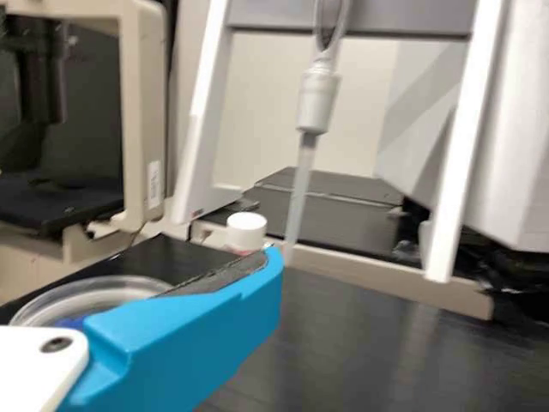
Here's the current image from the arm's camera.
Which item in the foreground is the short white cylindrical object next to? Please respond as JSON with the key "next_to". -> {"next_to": "blue gripper finger"}
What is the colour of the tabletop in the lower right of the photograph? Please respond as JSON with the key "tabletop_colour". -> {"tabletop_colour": "black"}
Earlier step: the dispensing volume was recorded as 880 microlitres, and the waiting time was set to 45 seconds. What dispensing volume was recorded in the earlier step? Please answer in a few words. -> 880 microlitres
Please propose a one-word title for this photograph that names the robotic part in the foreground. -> Gripper
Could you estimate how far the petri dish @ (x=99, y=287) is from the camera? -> About 11.1 in.
